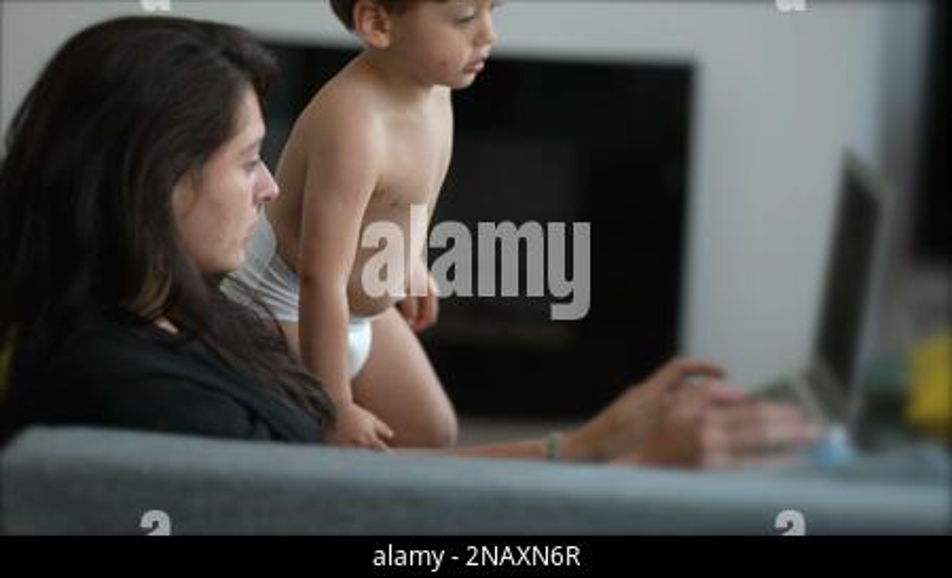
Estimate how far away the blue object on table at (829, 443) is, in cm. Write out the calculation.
Endpoints: (807, 453), (858, 452)
True size ≈ 4.8 cm
Size in the image = sqrt((858 - 807)^2 + (453 - 452)^2) = 51 px
Focal length ≈ 2810 px
Depth = focal length * true size / size in the image = 2810 * 4.8 / 51 = 264.5 cm
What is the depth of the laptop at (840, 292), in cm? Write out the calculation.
Endpoints: (881, 179), (795, 403)
True size ≈ 24.1 cm
Size in the image = sqrt((881 - 795)^2 + (403 - 179)^2) = 240 px
Depth = focal length * true size / size in the image = 2810 * 24.1 / 240 = 282.2 cm
